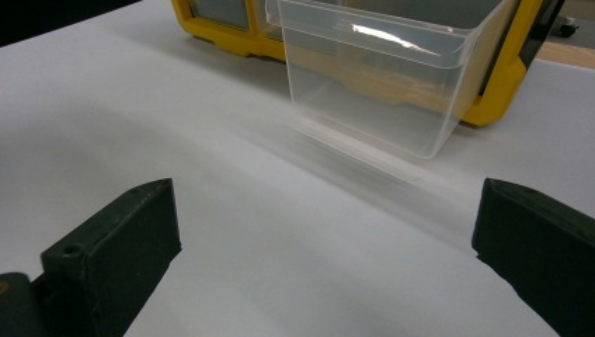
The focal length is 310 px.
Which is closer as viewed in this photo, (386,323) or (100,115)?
(386,323)

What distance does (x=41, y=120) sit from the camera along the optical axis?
30.0 cm

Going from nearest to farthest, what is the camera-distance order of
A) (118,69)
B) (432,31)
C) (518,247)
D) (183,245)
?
(518,247)
(432,31)
(183,245)
(118,69)

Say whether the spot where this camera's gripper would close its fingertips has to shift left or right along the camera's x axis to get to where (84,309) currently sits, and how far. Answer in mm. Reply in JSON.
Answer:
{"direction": "left", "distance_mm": 45}

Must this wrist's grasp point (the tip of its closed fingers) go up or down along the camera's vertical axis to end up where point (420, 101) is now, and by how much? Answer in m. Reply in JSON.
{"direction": "up", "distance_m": 0.044}

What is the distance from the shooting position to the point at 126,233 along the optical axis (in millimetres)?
60

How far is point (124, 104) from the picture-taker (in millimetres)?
307

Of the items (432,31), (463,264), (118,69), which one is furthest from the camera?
(118,69)

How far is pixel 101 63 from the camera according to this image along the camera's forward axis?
15.05 inches

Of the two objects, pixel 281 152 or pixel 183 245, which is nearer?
pixel 183 245

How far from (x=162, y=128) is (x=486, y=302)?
267 millimetres

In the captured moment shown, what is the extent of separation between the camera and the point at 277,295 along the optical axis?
15.8 centimetres

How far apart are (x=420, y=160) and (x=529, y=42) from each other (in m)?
0.10

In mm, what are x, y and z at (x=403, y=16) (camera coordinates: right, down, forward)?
(75, -107, 213)

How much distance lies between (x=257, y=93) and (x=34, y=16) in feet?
1.88

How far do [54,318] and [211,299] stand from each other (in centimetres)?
11.9

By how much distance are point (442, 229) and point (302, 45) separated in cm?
14.1

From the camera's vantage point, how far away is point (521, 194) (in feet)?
0.23

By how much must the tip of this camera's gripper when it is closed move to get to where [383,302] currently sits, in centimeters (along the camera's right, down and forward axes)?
(3.4, 6.0, 3.8)

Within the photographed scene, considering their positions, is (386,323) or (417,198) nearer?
(386,323)

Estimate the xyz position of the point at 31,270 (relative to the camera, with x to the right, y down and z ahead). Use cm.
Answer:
(-15.9, 6.1, 18.1)

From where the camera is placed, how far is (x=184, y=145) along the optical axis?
0.25 meters

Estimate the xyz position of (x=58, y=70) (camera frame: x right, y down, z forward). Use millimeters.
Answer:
(-297, -121, 377)

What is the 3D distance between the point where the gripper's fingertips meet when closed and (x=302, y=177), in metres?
0.10

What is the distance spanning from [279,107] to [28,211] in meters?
0.21

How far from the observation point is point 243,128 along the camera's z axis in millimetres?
262

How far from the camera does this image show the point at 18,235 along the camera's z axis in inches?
7.90
